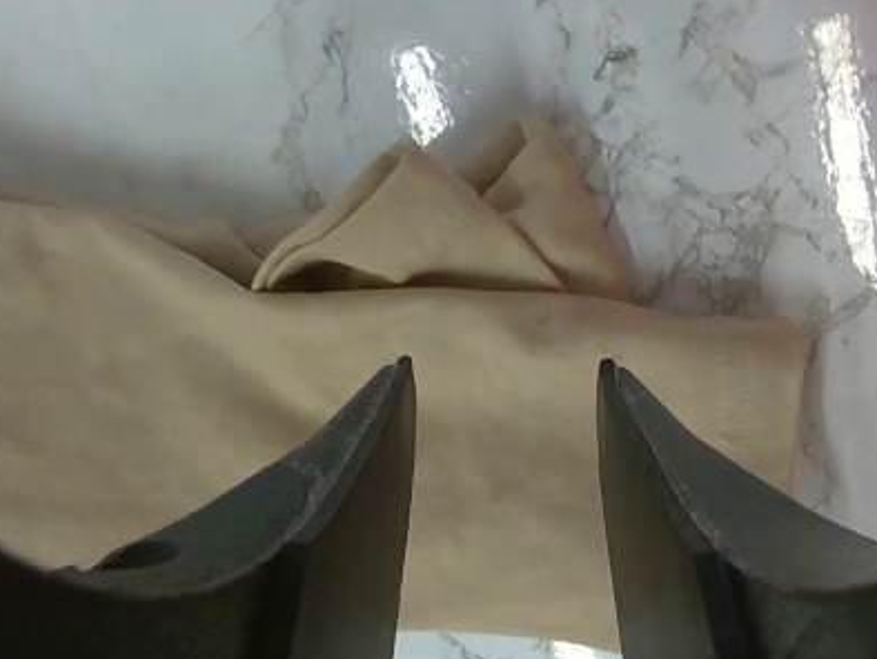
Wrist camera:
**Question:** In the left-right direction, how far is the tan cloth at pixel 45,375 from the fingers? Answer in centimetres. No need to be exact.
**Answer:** Maybe 14 cm left.

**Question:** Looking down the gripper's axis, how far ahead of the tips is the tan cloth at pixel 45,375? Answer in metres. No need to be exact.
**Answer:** Still 0.07 m.

